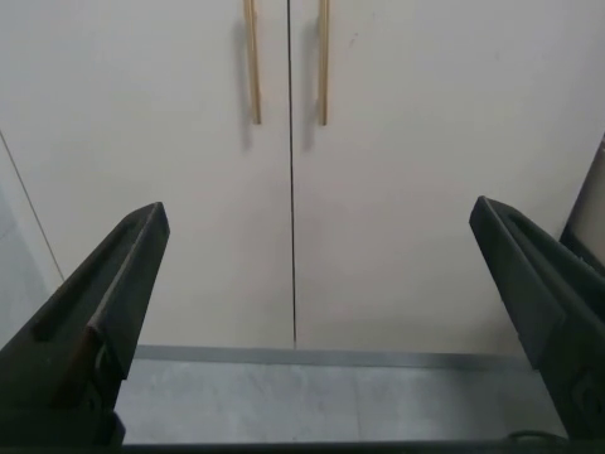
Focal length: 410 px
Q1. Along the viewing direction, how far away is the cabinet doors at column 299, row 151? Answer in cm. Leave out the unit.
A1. 56.9

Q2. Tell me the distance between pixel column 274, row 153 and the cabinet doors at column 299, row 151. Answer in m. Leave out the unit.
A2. 0.035

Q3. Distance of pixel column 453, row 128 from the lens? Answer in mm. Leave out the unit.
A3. 546

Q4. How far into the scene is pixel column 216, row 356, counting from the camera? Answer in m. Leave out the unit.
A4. 0.871

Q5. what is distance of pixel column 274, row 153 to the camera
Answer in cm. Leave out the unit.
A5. 57.1

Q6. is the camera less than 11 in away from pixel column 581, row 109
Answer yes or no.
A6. no

